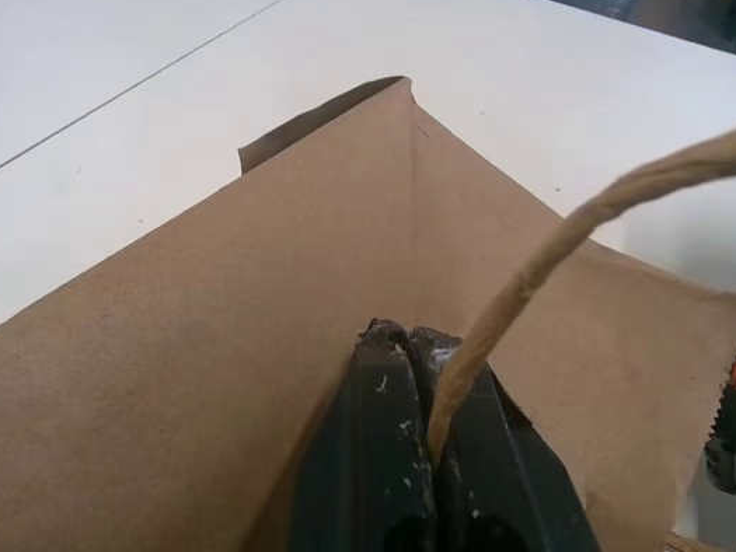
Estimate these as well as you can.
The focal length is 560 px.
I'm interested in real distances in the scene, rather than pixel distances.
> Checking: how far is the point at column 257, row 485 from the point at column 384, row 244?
5.7 cm
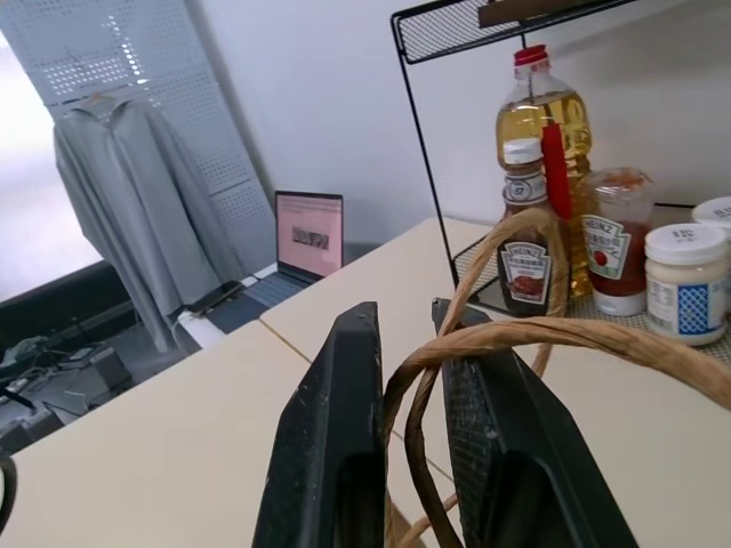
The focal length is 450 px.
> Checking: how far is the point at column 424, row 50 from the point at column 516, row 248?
22.7 cm
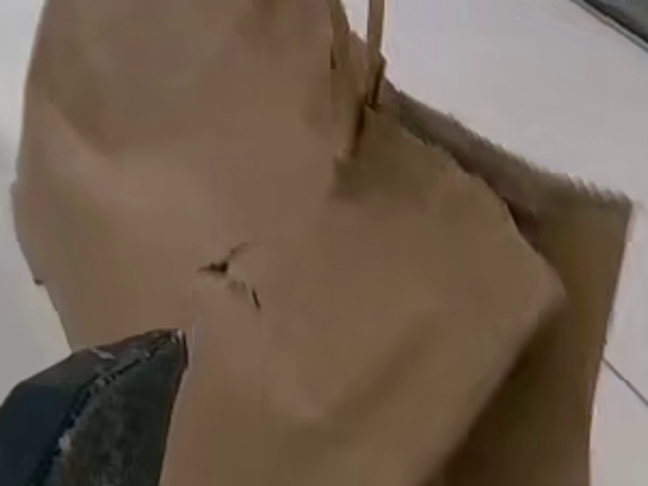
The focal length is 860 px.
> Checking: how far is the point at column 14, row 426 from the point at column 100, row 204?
18.2 cm
